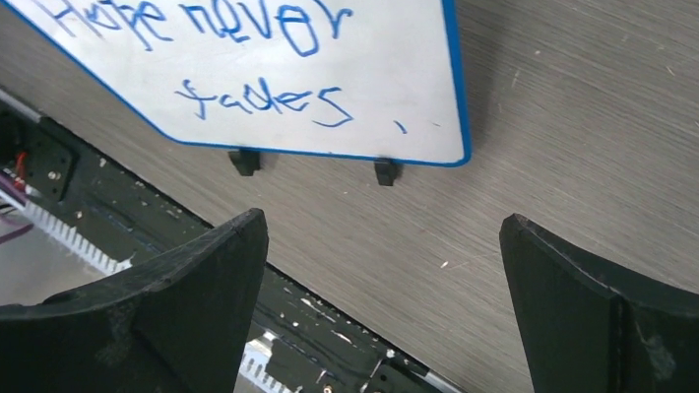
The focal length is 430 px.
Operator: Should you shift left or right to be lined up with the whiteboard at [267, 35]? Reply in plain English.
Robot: For the whiteboard, it's left.
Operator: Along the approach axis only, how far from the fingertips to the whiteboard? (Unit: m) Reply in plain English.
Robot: Approx. 0.142 m.
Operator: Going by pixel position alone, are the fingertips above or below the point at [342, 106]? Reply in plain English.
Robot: The fingertips appear below the point at [342, 106] in the shot.
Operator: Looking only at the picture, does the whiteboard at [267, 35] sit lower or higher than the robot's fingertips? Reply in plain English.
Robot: In the picture, the whiteboard at [267, 35] appears higher than the robot's fingertips.
